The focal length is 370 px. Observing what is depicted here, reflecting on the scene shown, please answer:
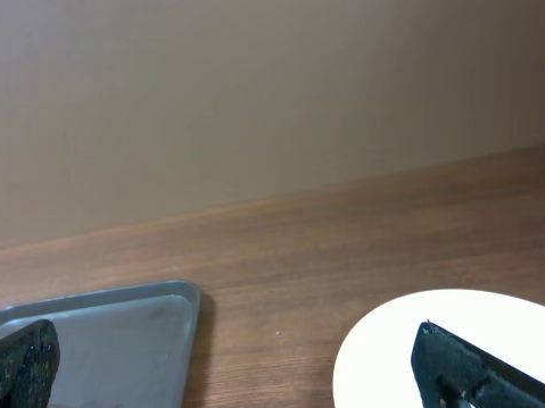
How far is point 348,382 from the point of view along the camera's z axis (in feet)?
0.83

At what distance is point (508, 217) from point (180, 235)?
0.43 m

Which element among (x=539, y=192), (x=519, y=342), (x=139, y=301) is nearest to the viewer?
(x=519, y=342)

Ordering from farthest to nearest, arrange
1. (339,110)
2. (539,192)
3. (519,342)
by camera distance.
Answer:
(339,110), (539,192), (519,342)

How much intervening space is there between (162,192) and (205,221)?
0.316 ft

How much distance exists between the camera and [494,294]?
303 millimetres

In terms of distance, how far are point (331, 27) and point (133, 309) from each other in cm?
46.0

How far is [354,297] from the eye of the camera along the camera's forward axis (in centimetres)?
37.8

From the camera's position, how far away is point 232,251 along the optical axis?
499 millimetres

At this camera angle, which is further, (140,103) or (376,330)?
(140,103)

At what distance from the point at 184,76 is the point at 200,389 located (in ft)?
1.40

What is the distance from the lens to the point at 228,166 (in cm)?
61.0

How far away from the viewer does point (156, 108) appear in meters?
0.56

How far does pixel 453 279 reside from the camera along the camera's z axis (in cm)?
37.9

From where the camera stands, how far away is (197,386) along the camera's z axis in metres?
0.31

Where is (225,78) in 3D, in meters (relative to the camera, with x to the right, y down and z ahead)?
(-0.071, -0.188, 0.548)

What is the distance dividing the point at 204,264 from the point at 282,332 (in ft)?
0.56

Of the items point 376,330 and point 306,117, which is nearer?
point 376,330

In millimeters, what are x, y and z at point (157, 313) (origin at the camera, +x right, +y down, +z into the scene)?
(-129, 122, 401)

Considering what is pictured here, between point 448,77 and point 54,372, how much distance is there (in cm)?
62.3

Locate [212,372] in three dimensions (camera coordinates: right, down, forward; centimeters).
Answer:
(-5.3, 14.8, 31.9)

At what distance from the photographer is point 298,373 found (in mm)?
306

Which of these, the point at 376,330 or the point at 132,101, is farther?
the point at 132,101
